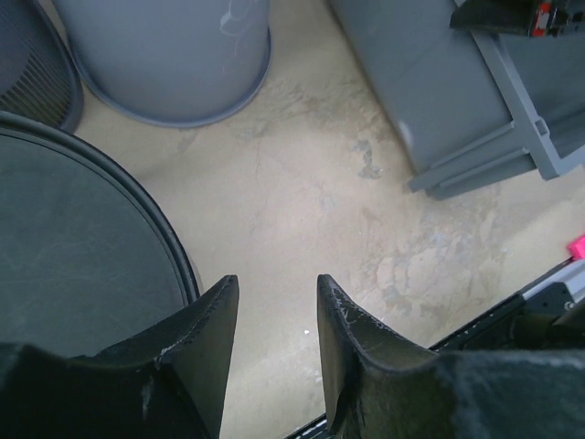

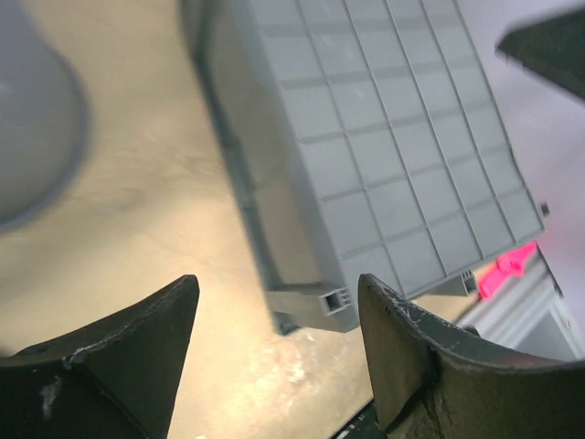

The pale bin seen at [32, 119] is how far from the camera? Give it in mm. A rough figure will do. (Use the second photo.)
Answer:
251 millimeters
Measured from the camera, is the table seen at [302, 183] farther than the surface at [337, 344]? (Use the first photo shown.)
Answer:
yep
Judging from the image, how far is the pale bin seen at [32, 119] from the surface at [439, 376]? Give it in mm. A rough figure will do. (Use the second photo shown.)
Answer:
302 millimeters
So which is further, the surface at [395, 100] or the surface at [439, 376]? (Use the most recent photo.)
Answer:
the surface at [395, 100]
